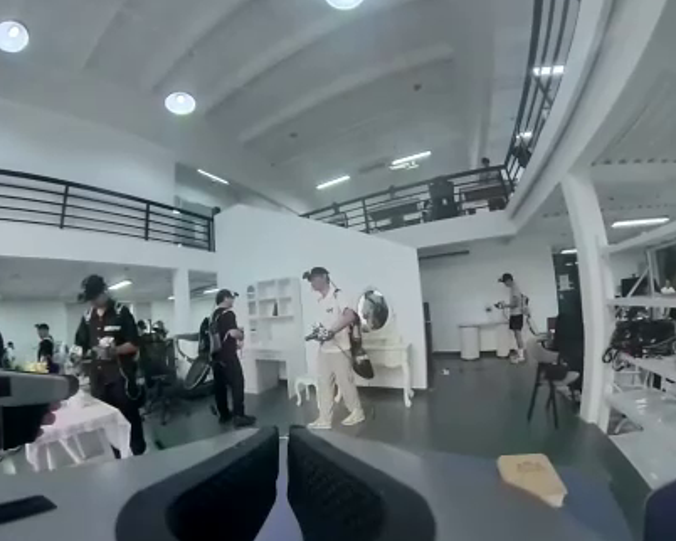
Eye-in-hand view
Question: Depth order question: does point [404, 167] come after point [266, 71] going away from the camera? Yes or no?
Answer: Yes.

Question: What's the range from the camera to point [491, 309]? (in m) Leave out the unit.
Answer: 5.30

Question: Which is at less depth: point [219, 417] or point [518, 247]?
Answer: point [219, 417]

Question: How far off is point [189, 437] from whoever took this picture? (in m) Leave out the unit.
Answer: 2.04

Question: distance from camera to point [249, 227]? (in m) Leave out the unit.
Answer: 4.59

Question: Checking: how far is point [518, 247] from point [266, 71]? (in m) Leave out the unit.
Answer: 6.35

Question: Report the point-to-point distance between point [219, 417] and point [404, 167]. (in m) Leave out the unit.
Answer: 8.57

